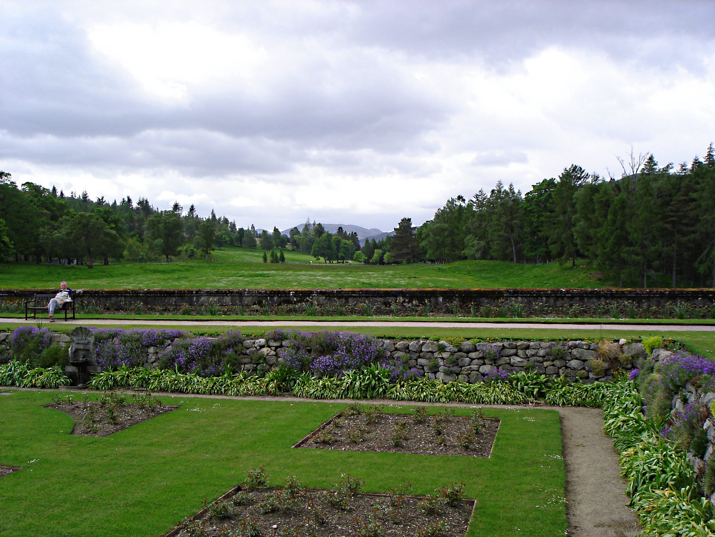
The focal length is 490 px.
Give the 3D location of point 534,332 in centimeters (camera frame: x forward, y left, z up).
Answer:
(1135, -409, -148)

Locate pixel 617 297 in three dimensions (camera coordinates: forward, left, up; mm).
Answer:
(15859, -8424, -923)

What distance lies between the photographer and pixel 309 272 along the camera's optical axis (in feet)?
161

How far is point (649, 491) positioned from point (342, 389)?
624 centimetres

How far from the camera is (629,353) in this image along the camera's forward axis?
9812mm

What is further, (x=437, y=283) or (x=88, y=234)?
(x=88, y=234)

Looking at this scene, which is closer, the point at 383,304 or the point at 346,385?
the point at 346,385

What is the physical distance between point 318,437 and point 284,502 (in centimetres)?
248

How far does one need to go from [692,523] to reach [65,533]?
602 centimetres

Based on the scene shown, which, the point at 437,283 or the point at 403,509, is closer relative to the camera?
the point at 403,509

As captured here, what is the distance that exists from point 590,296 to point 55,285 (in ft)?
112

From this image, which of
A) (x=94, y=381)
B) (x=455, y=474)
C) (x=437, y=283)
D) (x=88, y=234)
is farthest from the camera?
(x=88, y=234)

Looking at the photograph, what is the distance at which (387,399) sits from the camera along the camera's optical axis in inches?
408

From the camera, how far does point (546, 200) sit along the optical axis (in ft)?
211

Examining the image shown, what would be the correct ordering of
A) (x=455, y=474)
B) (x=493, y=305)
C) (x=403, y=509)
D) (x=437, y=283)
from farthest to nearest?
(x=437, y=283) > (x=493, y=305) > (x=455, y=474) > (x=403, y=509)

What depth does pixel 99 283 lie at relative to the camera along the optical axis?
117ft

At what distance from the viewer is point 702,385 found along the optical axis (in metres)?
5.57

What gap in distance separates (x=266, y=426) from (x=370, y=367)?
3.08 meters

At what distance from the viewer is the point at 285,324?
46.8ft

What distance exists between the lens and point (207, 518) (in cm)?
523

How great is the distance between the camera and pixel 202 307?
18.9 metres

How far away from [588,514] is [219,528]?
3.95 meters

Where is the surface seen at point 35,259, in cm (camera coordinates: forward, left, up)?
(6769, 4452, 127)
